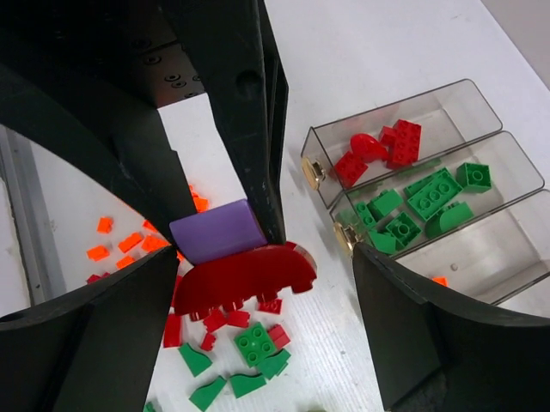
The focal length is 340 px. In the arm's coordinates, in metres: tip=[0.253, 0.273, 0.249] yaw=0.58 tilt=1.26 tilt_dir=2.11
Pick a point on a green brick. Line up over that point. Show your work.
Green brick: at (473, 175)
Spot straight below the gripper: (264, 252)
Error right in the image ~ 0.276 m
Error up in the image ~ 0.154 m
Image right, in the arm's axes = (cos(yaw), sin(yaw)) = (cos(0.58), sin(0.58)) = (0.836, 0.548)
Image up, in the arm's axes = (-sin(yaw), cos(yaw)) = (-0.548, 0.836)
Move = error right * image right + error up * image up = 0.276 * (0.836, 0.548) + 0.154 * (-0.548, 0.836) = (0.146, 0.280) m
Target = tip + move = (0.253, 0.273) + (0.146, 0.280) = (0.399, 0.553) m
Length of the move = sqrt(0.146**2 + 0.280**2) = 0.316 m
Lined up before moving (within 0.02 m)? 0.316 >= 0.02, so no
